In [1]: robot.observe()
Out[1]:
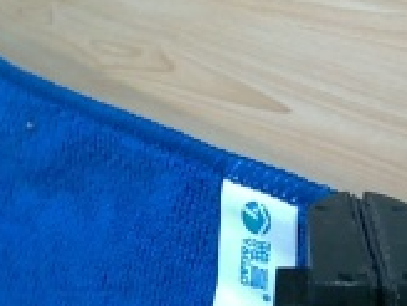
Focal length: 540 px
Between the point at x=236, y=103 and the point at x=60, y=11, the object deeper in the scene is the point at x=60, y=11.
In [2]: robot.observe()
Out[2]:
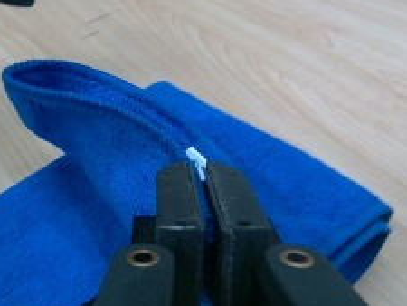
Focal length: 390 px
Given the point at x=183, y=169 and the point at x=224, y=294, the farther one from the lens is the point at x=183, y=169.
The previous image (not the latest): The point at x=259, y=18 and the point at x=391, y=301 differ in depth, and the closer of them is the point at x=391, y=301.
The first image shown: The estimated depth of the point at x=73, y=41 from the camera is 33 cm.
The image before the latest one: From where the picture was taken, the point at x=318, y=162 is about 22 cm away.
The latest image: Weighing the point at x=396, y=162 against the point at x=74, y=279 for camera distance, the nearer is the point at x=74, y=279.
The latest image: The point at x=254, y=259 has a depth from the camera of 8 cm.
